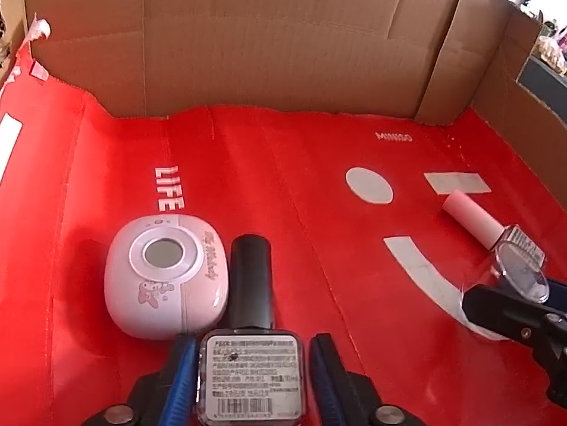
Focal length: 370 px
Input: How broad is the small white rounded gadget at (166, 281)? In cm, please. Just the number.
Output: 4.4
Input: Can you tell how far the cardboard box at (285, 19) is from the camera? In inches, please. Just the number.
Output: 7.6
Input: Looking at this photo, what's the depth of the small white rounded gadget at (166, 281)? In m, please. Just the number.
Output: 0.121
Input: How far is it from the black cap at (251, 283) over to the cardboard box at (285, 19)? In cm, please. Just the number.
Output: 16.6
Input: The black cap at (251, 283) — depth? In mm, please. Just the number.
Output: 132
